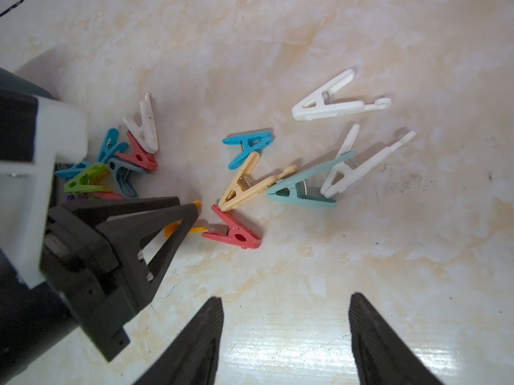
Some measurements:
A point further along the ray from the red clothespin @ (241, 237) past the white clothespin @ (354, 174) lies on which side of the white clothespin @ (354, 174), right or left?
right

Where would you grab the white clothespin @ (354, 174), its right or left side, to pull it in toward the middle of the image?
left

